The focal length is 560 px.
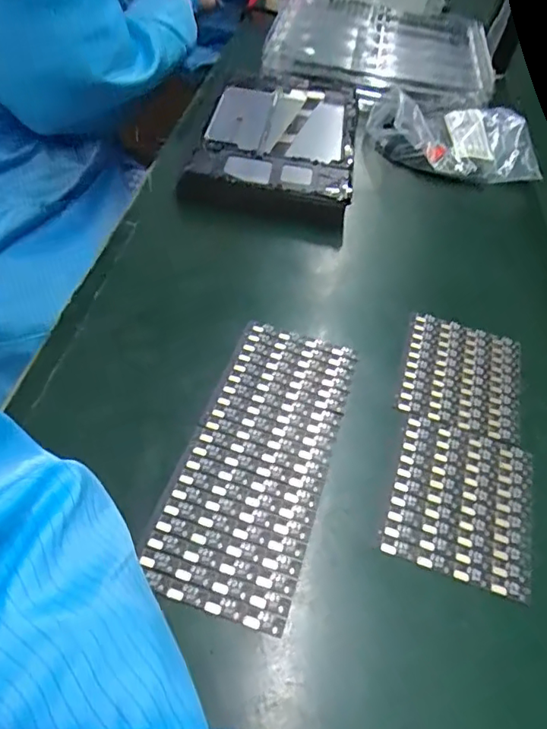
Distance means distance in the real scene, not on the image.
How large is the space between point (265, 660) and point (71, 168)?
66.2cm

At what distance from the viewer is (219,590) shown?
286 millimetres

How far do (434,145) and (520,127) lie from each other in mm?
100

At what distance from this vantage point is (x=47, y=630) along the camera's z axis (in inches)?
7.39

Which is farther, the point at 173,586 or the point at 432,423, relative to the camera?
the point at 432,423

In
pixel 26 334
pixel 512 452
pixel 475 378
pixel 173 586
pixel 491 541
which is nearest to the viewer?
pixel 173 586

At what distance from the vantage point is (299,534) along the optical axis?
0.311 m

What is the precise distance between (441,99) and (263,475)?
0.636 meters

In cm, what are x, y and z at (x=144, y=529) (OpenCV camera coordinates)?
(-6.9, 8.8, 30.1)

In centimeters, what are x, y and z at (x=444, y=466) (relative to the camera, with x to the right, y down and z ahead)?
(10.7, 6.4, 35.2)

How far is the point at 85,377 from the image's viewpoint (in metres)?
0.381

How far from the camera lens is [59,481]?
0.741 feet

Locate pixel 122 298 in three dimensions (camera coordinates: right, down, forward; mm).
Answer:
(-116, -51, 429)

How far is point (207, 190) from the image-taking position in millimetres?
518

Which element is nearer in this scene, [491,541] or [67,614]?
[67,614]

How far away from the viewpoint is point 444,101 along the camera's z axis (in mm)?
751

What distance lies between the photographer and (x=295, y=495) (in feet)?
1.070

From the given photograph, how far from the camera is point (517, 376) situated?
412mm

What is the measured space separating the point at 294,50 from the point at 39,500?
73.7 centimetres

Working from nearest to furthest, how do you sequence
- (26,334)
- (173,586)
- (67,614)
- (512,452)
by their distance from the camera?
(67,614) < (173,586) < (512,452) < (26,334)

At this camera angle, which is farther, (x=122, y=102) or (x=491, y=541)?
(x=122, y=102)

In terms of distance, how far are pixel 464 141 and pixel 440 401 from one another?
1.217ft

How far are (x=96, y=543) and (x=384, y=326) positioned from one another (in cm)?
49.1
